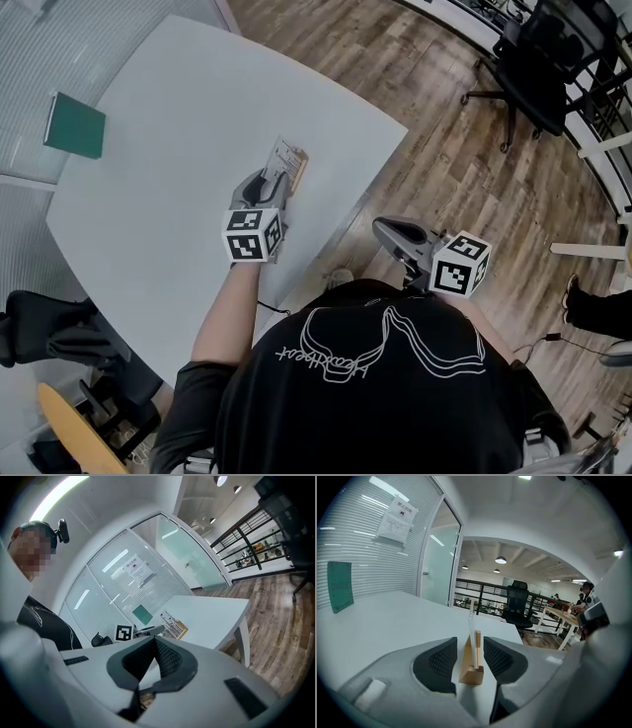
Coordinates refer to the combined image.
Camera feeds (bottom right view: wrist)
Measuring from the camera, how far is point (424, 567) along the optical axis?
5.877 feet

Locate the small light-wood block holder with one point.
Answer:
[470, 673]

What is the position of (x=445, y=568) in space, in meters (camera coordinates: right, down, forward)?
(-0.696, -0.798, 1.716)

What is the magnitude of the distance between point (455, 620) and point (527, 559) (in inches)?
238.15

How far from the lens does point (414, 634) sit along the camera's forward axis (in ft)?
0.60

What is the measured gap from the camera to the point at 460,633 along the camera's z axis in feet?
0.81

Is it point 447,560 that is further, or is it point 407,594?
point 447,560

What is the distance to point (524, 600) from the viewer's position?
146.7 cm

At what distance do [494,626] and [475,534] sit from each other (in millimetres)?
2213

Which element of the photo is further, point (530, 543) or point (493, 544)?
point (493, 544)

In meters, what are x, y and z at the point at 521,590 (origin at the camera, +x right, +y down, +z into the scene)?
(1.068, -0.225, 1.466)

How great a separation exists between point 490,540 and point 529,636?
2.63m

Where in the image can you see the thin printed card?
(472, 624)

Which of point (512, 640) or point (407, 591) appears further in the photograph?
point (407, 591)

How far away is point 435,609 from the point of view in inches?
15.15

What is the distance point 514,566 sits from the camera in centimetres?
483.3

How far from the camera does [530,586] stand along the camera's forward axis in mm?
5021

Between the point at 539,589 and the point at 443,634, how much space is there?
737.4 centimetres

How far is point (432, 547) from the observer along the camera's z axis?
1641 mm
